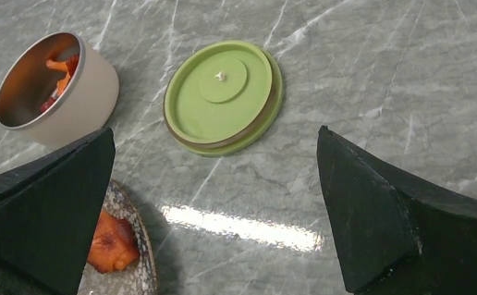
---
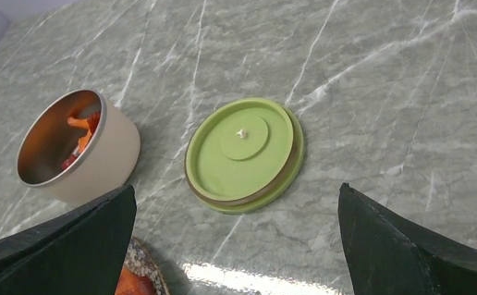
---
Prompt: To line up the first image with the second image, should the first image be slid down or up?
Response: down

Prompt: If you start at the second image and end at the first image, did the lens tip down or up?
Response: down

